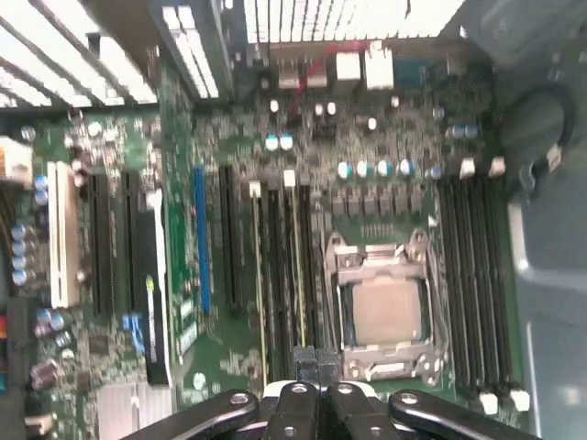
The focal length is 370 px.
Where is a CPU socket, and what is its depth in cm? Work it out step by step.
Location: (383, 300)
Opposite edges: (378, 245), (394, 378)
Apparent size = √((394 − 378)² + (378 − 245)²) = 134 px
True size ≈ 8.5 cm
Distance from the camera = focal length × true size / apparent size = 370 × 8.5 / 134 = 23.5 cm
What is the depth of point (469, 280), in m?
0.238
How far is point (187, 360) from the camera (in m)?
0.189
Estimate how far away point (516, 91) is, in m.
0.226
